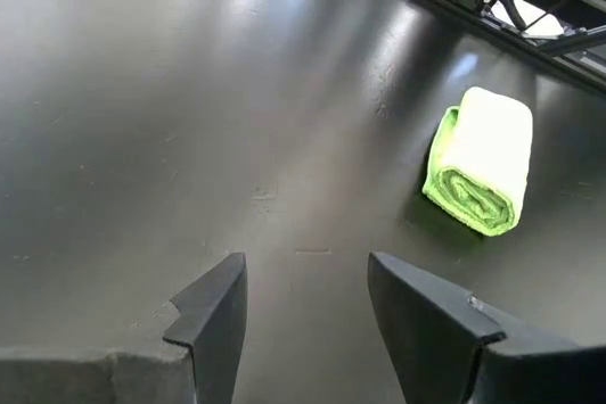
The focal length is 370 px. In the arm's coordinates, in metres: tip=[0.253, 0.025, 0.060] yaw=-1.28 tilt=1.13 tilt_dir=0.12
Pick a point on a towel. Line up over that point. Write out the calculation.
Towel: at (475, 186)
Going straight down, the gripper lands at: (243, 354)
Error right in the image: about 0.137 m
Error up in the image: about 0.110 m
Image right, in the arm's axes = (cos(yaw), sin(yaw)) = (cos(-1.28), sin(-1.28)) = (0.287, -0.958)
Image up, in the arm's axes = (-sin(yaw), cos(yaw)) = (0.958, 0.287)
Move = error right * image right + error up * image up = 0.137 * (0.287, -0.958) + 0.110 * (0.958, 0.287) = (0.145, -0.100) m
New position = tip + move = (0.253, 0.025) + (0.145, -0.100) = (0.398, -0.075) m
Distance to move = sqrt(0.145^2 + (-0.100)^2) = 0.176 m
Already lined up (within 0.02 m)? 0.176 >= 0.02, so no
